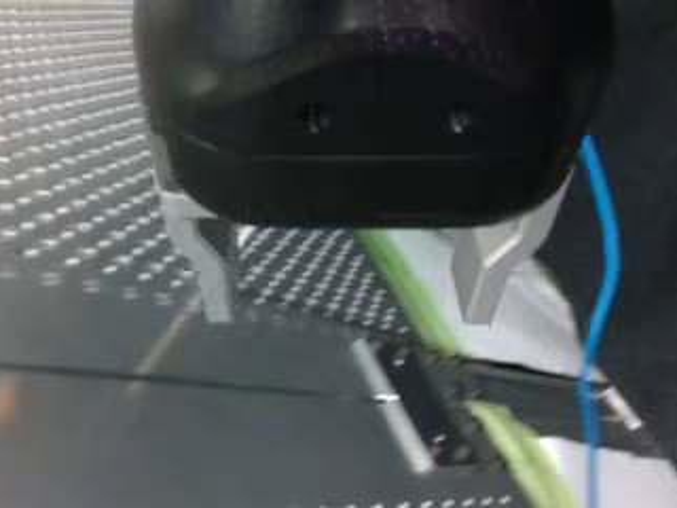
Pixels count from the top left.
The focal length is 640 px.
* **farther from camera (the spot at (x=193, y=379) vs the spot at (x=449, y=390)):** the spot at (x=449, y=390)
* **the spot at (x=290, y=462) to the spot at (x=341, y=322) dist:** 14 centimeters
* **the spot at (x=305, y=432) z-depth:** 33 centimeters
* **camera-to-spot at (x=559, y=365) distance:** 67 centimeters
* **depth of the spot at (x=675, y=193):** 80 centimeters
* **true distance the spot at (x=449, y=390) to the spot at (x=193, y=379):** 22 centimeters
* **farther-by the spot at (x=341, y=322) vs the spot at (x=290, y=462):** 13 centimeters
